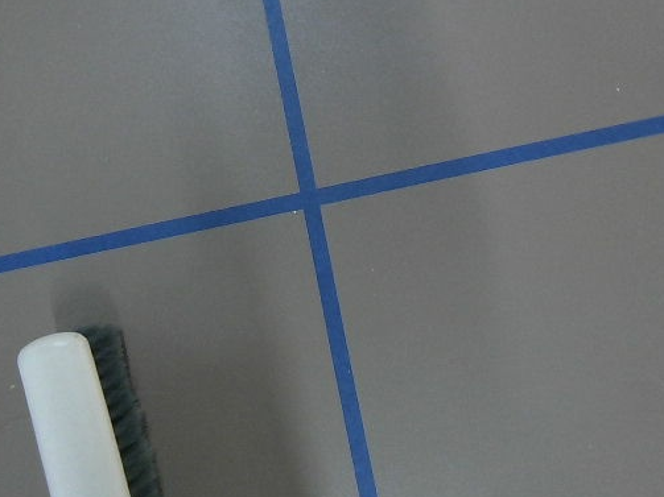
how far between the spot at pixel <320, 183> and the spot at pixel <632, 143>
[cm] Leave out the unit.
18.0
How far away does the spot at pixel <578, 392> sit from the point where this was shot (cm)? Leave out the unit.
34.3
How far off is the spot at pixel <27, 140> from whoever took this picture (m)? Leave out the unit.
0.371
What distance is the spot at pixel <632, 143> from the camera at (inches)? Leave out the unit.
13.9
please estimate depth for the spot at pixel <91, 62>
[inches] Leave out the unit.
14.7
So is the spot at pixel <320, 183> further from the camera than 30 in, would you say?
no
